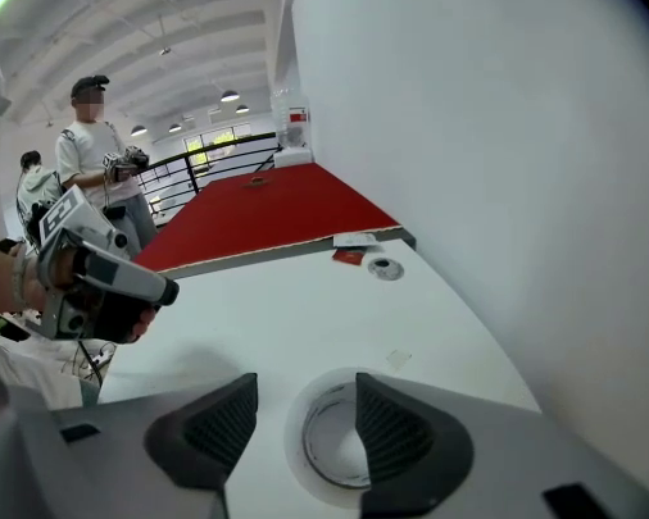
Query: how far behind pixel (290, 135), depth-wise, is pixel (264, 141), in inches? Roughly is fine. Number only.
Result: 39
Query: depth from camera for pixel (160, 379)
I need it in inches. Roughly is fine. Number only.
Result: 7
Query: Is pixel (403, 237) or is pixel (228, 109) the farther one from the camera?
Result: pixel (228, 109)
